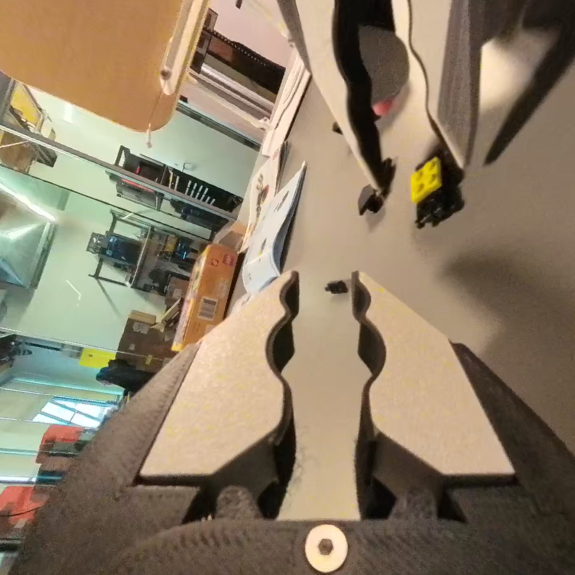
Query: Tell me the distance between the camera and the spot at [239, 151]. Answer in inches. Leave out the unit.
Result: 177
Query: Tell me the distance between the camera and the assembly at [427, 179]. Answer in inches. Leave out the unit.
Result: 6
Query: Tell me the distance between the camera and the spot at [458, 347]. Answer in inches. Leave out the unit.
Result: 3
